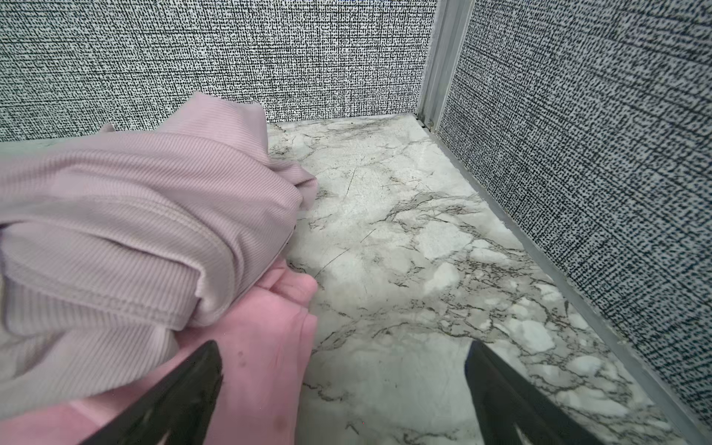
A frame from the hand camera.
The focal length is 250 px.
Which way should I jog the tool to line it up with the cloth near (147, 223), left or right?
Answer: Left, no doubt.
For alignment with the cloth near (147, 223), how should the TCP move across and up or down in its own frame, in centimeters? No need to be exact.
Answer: Shift 9 centimeters left and 3 centimeters up.
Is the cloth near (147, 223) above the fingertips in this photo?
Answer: Yes.
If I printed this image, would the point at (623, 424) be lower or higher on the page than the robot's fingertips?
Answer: The point at (623, 424) is lower in the image.
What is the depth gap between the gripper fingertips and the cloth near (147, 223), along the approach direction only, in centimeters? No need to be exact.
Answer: Roughly 4 centimeters.
